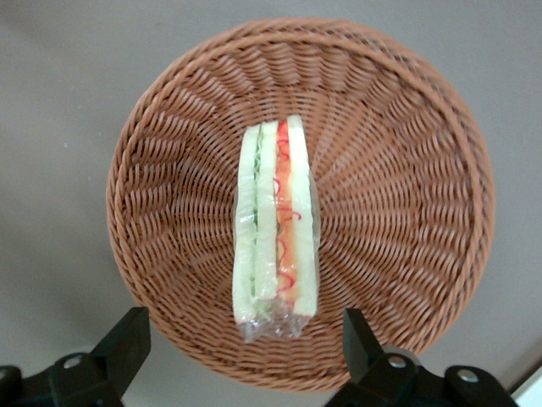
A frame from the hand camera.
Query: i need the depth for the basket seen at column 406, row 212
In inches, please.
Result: 11.1 inches.
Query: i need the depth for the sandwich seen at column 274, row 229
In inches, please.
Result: 8.0 inches.
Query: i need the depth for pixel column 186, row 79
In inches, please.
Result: 9.2 inches.
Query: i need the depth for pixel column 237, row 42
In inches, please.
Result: 8.8 inches.
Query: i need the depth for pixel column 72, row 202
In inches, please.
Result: 12.5 inches.
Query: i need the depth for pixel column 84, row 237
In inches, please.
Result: 12.8 inches.
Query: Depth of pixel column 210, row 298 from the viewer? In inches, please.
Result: 12.3 inches.
